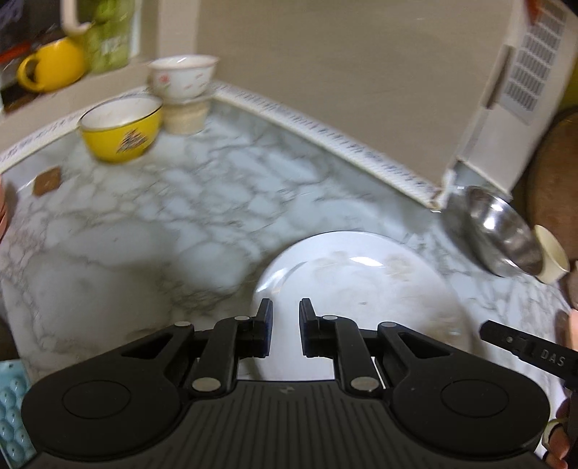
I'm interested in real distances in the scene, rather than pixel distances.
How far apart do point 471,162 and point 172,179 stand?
54.0 cm

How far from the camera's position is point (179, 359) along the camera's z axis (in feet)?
0.238

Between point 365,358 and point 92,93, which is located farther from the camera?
point 92,93

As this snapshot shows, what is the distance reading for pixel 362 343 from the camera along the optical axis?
8.1cm

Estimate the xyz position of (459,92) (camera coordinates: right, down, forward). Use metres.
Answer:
(0.187, -0.159, 0.215)

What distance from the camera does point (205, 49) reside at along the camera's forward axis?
1.294 feet

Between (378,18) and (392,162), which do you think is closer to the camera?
(378,18)

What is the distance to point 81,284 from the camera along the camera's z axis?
212 millimetres

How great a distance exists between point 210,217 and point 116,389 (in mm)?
262

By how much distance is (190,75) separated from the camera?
32.7 cm

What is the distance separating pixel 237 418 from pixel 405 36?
0.342 meters

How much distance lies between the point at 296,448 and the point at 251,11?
0.470m

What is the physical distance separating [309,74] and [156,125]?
227mm

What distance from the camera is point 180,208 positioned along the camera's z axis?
0.303 meters

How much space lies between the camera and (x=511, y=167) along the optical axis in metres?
0.378

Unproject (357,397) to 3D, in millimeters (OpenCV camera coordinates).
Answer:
(17, 38, 56)

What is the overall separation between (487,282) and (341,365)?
36.5 centimetres

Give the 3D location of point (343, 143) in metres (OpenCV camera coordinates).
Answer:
(0.078, -0.131, 0.346)

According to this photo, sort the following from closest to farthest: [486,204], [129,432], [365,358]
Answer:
1. [129,432]
2. [365,358]
3. [486,204]

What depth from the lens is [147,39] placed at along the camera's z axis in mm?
356

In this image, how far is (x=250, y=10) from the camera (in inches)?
11.78

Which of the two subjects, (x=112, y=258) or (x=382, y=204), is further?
(x=382, y=204)

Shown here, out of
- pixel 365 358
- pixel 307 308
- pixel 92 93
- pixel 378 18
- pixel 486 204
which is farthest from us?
pixel 486 204
